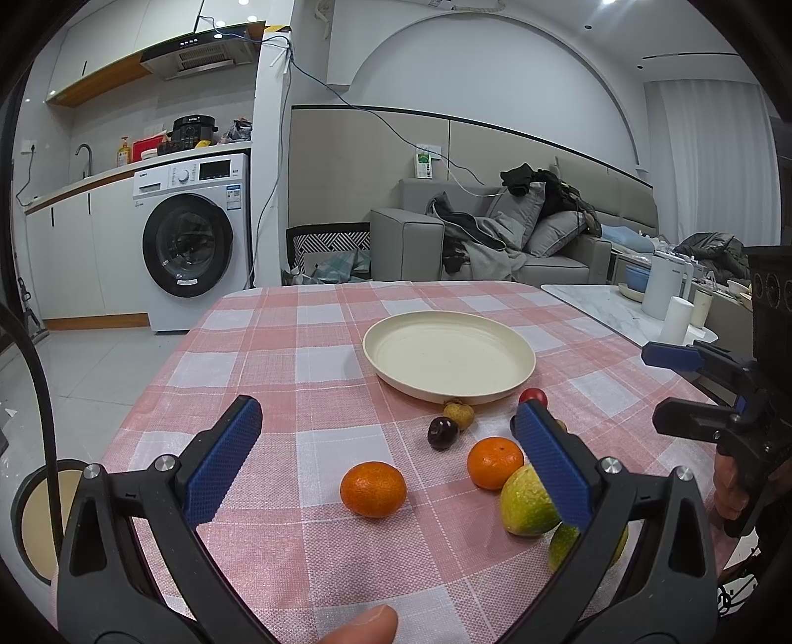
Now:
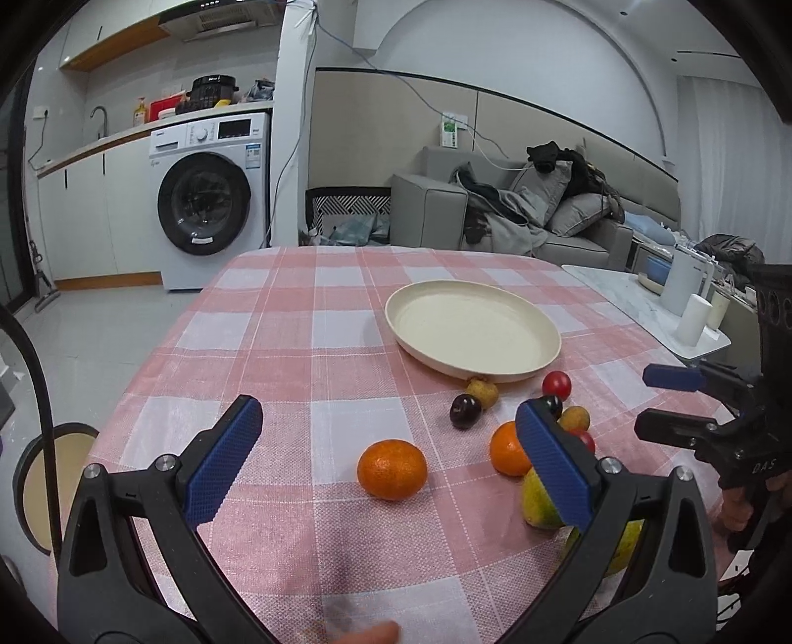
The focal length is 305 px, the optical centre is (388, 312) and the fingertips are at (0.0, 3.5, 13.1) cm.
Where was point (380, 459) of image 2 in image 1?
[360, 479]
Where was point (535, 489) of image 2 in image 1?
[510, 498]
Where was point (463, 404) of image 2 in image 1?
[439, 426]
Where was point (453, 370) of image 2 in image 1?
[430, 396]
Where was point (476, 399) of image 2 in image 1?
[452, 420]
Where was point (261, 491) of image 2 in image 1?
[253, 514]
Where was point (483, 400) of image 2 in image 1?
[460, 421]
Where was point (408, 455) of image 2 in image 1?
[387, 474]
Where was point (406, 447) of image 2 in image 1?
[385, 467]
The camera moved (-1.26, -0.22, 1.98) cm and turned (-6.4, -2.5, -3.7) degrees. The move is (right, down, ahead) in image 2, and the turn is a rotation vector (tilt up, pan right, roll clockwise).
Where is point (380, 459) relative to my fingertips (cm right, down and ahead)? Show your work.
In image 1: (360, 479)
Lens distortion: too large to triangulate
Estimated depth ≈ 18.7 cm
Right of the camera ≈ -0.5 cm
Down from the camera ≈ 9.8 cm
From the fingertips = (right, down, depth) - fingertips = (-0.5, 9.8, 18.7) - (0.0, 3.5, 13.1) = (-0.5, 6.3, 5.6) cm
If I closed now, would that point be between the fingertips? no
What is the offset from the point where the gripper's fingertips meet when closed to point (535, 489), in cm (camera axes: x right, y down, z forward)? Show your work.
In image 1: (510, 498)
Lens distortion: too large to triangulate
Estimated depth ≈ 15.8 cm
Right of the camera ≈ 9.6 cm
Down from the camera ≈ 11.6 cm
From the fingertips = (right, down, depth) - fingertips = (9.6, 11.6, 15.8) - (0.0, 3.5, 13.1) = (9.6, 8.1, 2.7) cm
If I closed now, would that point be between the fingertips? no
